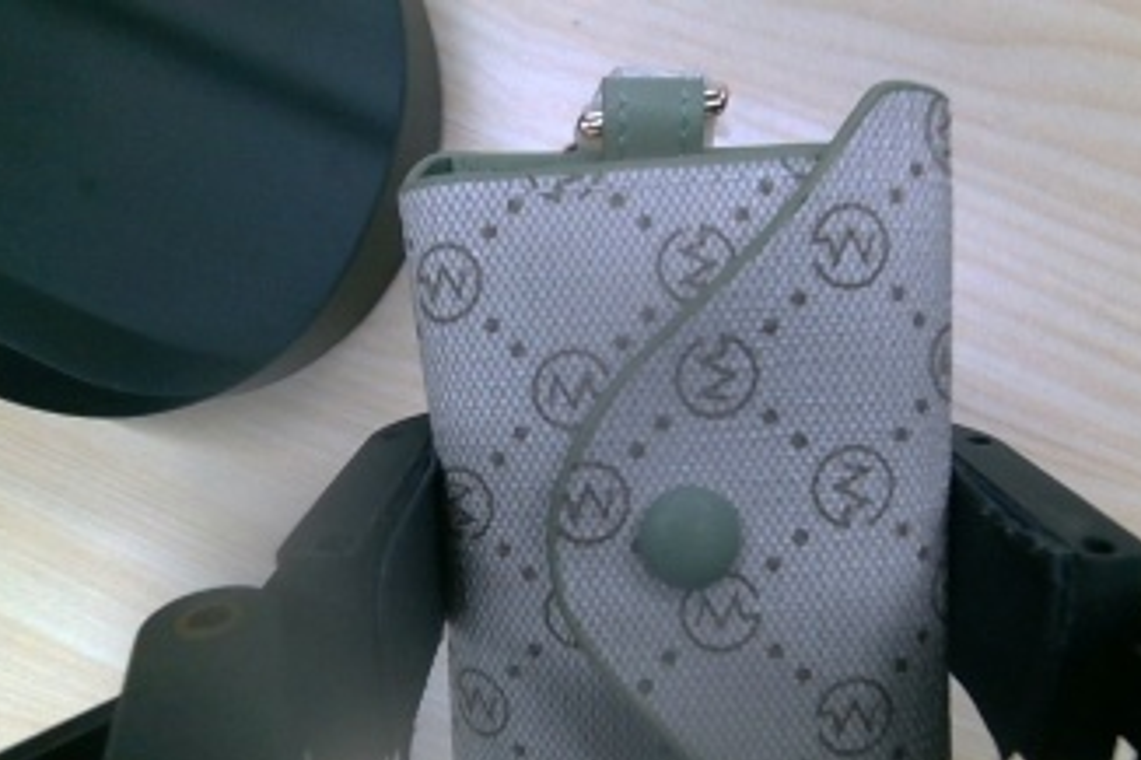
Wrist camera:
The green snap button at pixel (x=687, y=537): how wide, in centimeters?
1.0 centimeters
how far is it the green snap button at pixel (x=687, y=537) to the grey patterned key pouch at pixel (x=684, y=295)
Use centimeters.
2.4 centimeters
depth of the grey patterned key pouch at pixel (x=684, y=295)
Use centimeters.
7.7 centimeters
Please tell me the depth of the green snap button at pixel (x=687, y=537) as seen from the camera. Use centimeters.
7.7 centimeters
